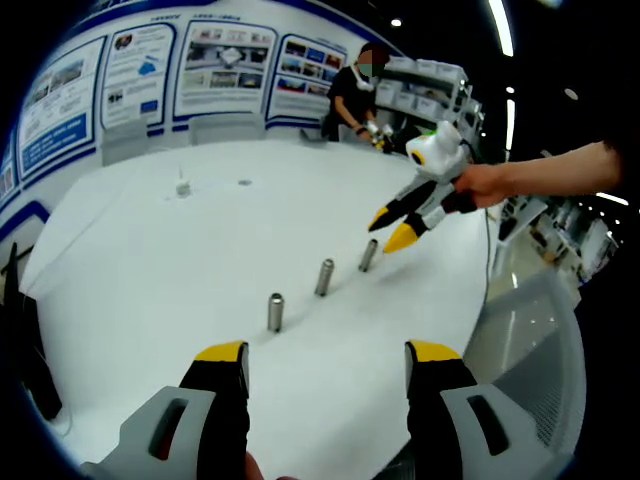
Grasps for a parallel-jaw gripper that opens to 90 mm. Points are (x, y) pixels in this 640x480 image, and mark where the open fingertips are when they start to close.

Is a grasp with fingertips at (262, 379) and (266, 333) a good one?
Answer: No

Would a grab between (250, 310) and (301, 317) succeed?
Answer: Yes

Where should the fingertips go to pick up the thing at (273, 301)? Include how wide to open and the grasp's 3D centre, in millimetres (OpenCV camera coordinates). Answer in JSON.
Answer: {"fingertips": [[266, 337], [284, 296]], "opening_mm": 56, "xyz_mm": [-50, 74, 209]}

